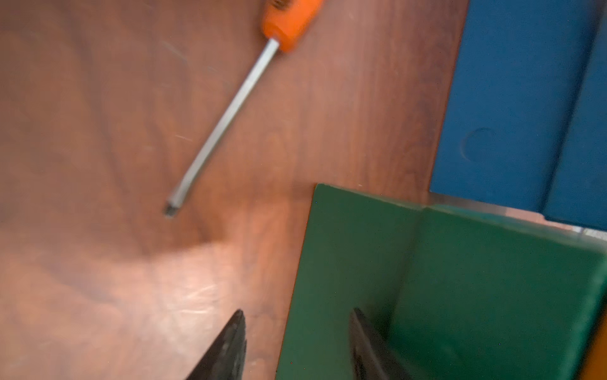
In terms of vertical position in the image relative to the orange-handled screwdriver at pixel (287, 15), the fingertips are further down.
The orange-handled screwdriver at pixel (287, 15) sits 4 inches from the camera.
